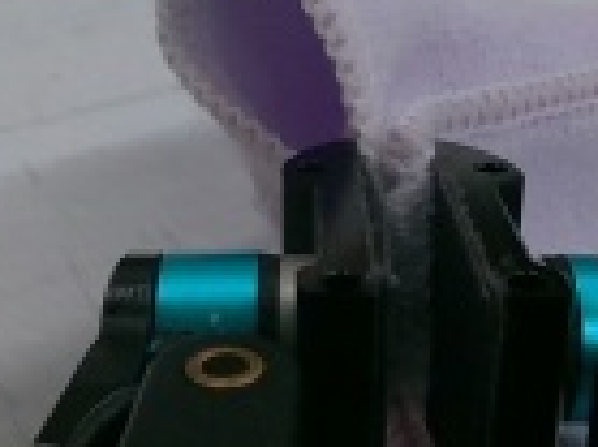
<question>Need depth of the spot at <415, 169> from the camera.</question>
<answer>~10.4 cm</answer>
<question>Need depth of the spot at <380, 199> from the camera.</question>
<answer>~9.9 cm</answer>
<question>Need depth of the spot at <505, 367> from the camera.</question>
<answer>~7.8 cm</answer>
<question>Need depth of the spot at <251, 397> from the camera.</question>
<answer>~6.7 cm</answer>
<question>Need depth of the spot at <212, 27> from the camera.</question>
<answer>~12.9 cm</answer>
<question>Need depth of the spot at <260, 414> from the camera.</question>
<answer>~6.5 cm</answer>
